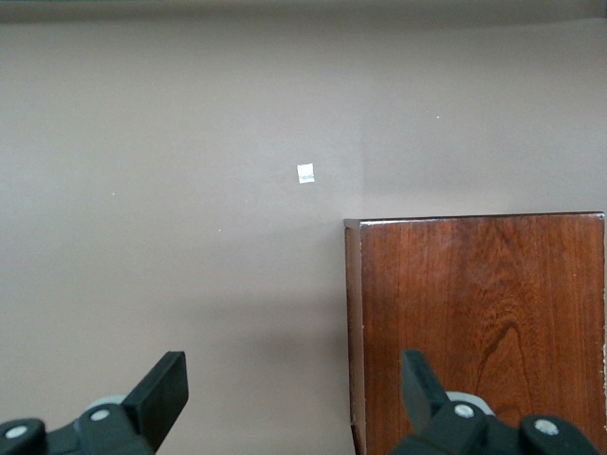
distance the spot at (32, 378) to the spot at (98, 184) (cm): 34.3
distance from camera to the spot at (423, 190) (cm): 59.1
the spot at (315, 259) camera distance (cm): 59.7
